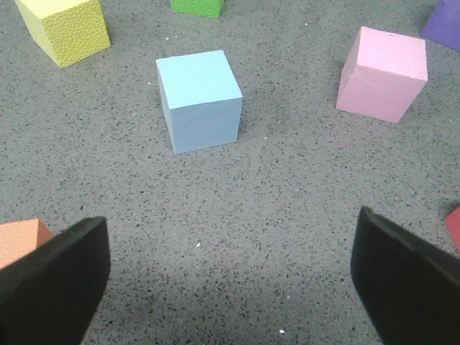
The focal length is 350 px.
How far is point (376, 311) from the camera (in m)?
0.088
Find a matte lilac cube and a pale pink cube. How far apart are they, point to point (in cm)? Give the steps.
Matte lilac cube: at (441, 29), depth ≈ 42.6 cm
Pale pink cube: at (384, 77), depth ≈ 31.8 cm
Gap in the image plane ≈ 14.2 cm
Depth gap = 42.6 − 31.8 = 10.8 cm
Straight-line distance = √(gap in the image plane² + depth gap²) = √(14.2² + 10.8²) = 17.8 cm
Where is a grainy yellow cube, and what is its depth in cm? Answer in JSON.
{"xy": [67, 28], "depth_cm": 34.8}
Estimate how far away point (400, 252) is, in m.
0.080
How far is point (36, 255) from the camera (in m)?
0.074
